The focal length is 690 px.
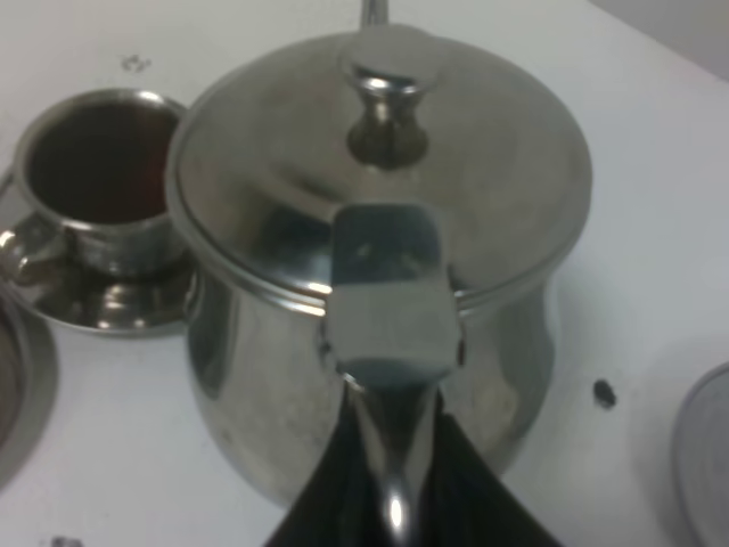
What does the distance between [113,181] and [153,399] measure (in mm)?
71

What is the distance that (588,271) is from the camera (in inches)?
10.44

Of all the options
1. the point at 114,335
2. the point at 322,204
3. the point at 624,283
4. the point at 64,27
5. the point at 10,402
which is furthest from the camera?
the point at 64,27

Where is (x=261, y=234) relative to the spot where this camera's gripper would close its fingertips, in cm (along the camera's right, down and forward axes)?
(-2.2, -3.7, 0.5)

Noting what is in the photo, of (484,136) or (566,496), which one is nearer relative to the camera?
(484,136)

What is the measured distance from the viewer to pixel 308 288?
0.12 metres

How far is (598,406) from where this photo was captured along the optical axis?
0.765 feet

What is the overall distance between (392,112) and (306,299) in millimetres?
38

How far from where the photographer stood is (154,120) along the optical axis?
231 mm

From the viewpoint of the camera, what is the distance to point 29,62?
29.3 cm

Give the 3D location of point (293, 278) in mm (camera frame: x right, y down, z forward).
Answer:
(-13, 1, 121)

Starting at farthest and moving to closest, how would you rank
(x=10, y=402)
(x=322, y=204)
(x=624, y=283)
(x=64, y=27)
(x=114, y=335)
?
(x=64, y=27) → (x=624, y=283) → (x=114, y=335) → (x=10, y=402) → (x=322, y=204)

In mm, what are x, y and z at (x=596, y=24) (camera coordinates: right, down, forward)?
(116, -127, 356)

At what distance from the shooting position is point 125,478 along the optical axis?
0.317 feet

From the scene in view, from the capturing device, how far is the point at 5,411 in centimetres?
20.2

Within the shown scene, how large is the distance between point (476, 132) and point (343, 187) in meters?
0.03

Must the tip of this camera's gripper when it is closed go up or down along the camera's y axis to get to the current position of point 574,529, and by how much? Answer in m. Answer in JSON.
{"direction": "down", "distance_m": 0.046}

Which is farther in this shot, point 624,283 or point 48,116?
point 624,283

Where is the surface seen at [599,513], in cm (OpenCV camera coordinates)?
(7.0, 7.2, 21.1)

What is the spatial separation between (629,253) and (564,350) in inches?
2.22

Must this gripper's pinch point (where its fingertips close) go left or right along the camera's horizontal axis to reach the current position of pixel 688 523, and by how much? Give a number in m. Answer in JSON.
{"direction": "right", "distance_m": 0.039}

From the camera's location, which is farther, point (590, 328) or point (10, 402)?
point (590, 328)

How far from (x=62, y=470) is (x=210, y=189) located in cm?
11.6

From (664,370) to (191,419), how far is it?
16.1cm

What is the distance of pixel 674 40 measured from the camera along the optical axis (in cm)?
35.2

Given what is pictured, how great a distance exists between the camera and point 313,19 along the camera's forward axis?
1.084 feet

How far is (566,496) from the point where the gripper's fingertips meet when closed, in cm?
11.7
